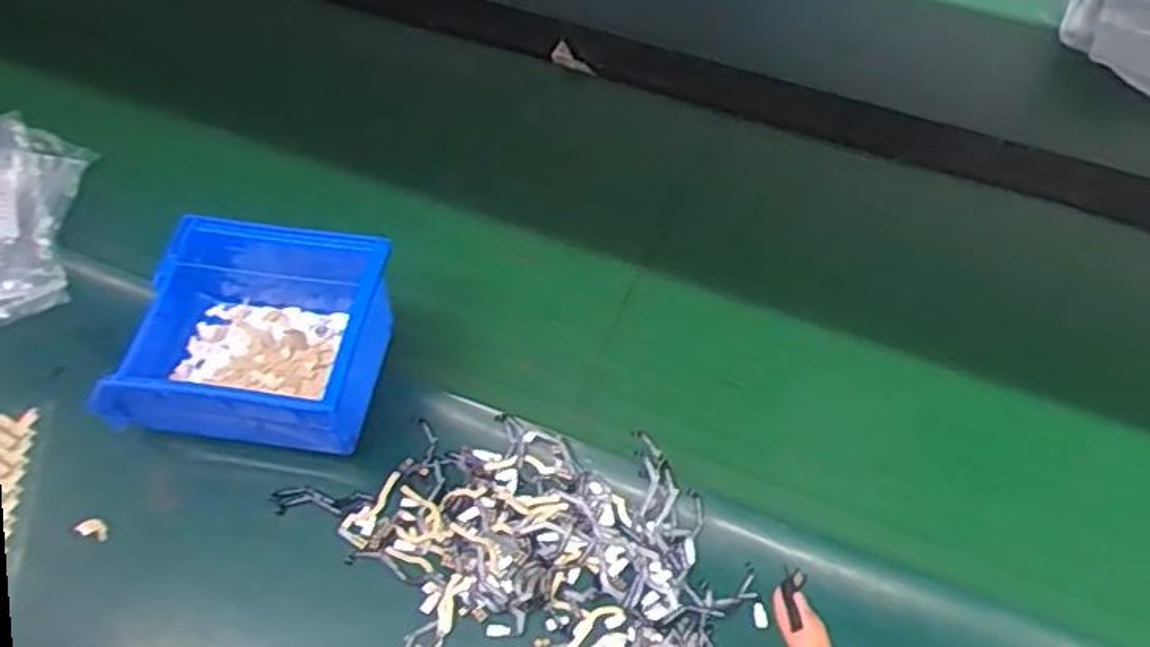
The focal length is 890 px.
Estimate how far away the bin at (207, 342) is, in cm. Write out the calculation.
Opposite edges: (96, 383), (364, 420)
Actual span ≈ 14.8 cm
Span in pixels = √((364 - 96)² + (420 - 383)²) = 271 px
Depth = focal length · actual span / span in pixels = 890 · 14.8 / 271 = 48.6 cm
